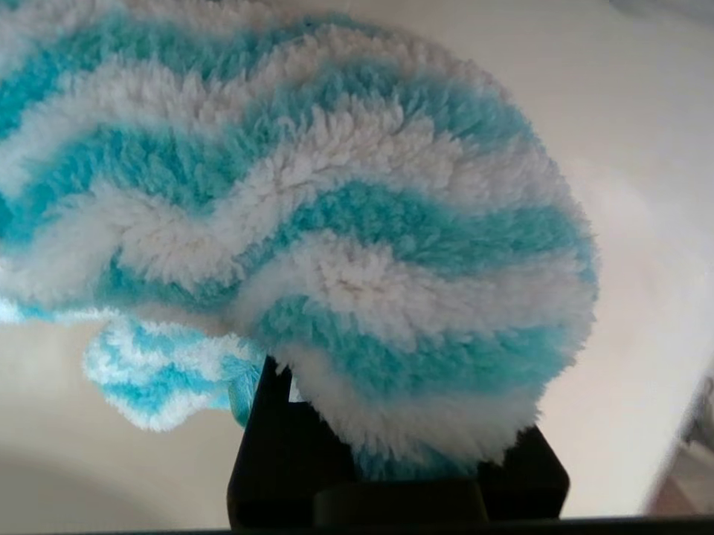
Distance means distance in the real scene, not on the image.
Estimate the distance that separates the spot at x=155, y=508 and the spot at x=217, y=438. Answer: 72 millimeters.
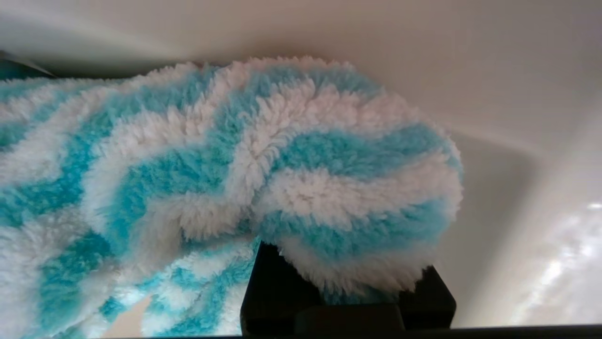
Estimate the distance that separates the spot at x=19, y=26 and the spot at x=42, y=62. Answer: 13 millimeters.
